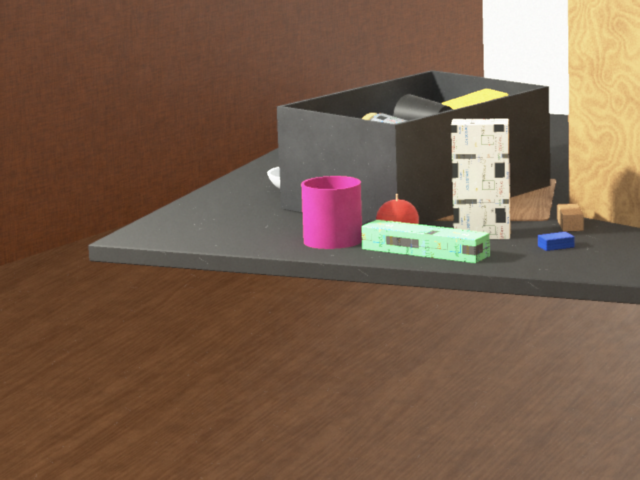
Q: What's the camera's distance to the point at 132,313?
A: roughly 6.75 m
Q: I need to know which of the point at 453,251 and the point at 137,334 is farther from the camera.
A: the point at 137,334
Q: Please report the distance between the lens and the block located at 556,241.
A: roughly 3.64 m
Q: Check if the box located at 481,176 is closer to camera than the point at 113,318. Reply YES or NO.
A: YES
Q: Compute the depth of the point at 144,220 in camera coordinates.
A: roughly 3.92 m
